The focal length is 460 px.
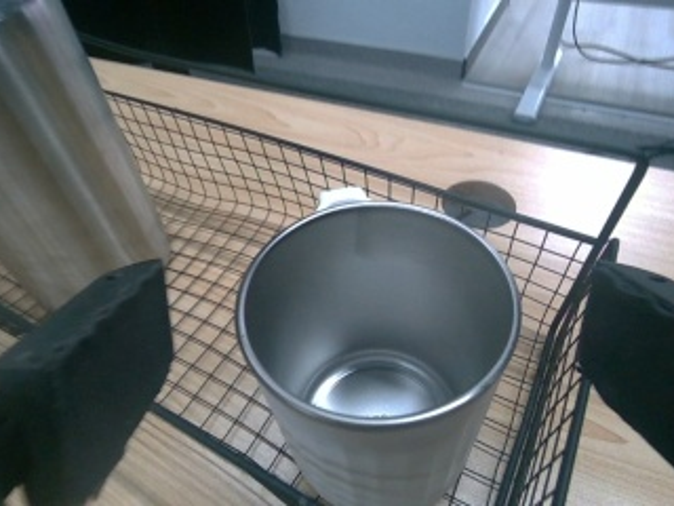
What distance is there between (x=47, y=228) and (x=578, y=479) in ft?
0.902

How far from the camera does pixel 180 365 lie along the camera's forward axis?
0.809ft

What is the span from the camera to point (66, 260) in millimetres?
242

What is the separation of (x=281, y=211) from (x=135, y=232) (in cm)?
10.0

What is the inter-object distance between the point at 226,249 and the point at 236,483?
146mm

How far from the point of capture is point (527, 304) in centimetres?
26.3

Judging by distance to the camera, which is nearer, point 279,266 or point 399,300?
point 279,266

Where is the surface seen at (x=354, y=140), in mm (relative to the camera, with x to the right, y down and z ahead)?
(15, -93, 380)

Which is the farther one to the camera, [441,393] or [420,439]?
[441,393]

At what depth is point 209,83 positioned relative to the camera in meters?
0.462

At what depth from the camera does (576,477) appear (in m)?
0.198

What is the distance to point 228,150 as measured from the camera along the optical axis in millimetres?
379

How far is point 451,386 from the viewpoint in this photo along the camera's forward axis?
0.206 metres

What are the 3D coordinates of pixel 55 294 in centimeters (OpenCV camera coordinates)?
(-15.7, 2.3, 25.3)

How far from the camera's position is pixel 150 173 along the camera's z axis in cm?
36.4

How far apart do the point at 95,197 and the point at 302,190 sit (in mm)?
145

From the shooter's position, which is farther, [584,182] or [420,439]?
[584,182]

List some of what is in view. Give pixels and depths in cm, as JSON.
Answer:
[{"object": "cup", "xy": [378, 340], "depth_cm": 21.8}, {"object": "tumbler", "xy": [17, 148], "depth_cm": 19.9}]
